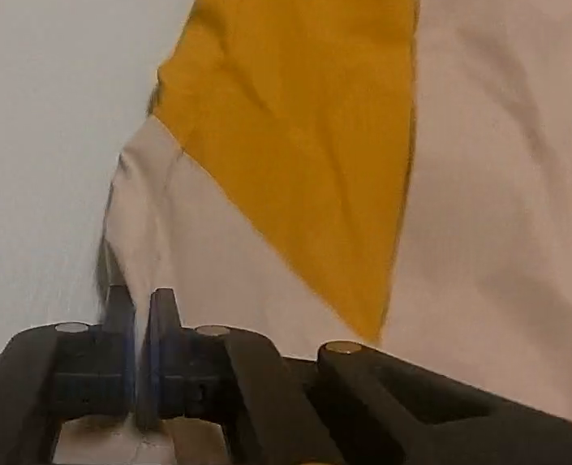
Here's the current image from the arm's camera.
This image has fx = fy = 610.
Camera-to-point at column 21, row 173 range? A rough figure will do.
About 20 centimetres
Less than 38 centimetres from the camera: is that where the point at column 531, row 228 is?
Yes
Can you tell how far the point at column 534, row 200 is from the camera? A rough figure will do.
About 27 centimetres
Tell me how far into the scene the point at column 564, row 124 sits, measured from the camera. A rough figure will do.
About 30 centimetres
